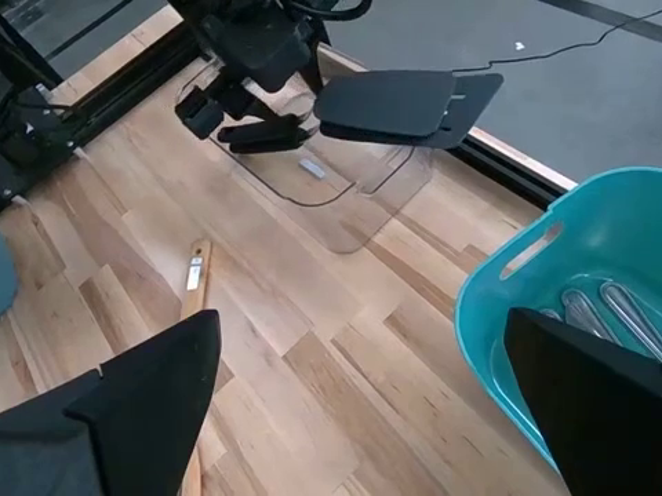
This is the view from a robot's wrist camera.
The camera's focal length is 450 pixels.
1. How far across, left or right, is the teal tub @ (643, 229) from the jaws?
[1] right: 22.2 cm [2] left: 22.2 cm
1
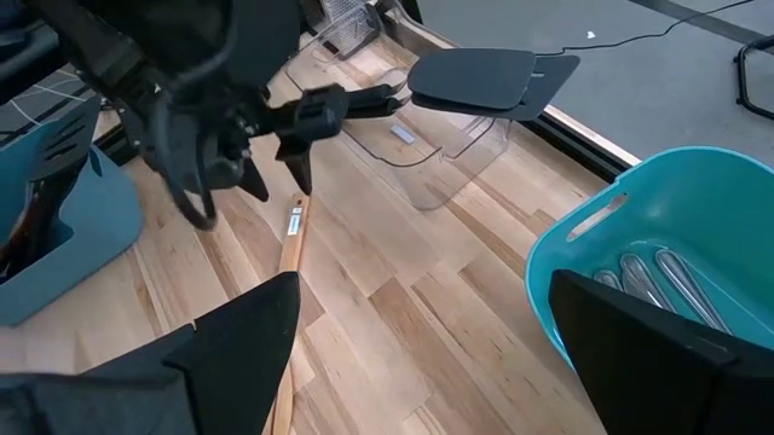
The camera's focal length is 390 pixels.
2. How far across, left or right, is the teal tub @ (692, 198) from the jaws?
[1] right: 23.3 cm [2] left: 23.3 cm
1
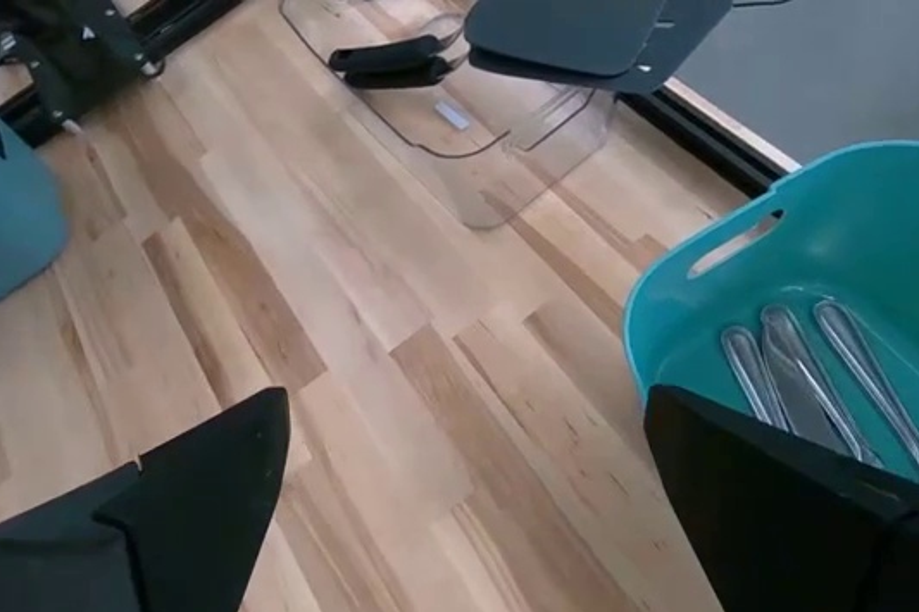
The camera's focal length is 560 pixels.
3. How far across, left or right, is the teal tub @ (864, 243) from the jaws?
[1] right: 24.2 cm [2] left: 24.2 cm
1
